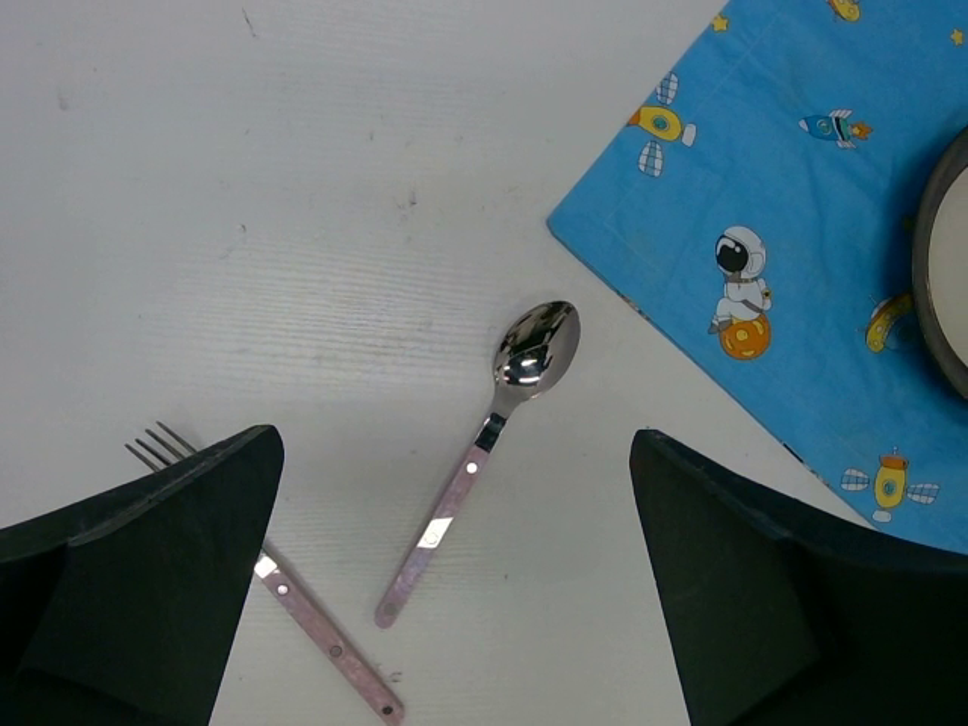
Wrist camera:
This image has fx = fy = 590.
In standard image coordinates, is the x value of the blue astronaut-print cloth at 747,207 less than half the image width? no
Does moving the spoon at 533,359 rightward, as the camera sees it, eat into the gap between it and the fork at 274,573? no
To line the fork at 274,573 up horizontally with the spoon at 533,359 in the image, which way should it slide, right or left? right
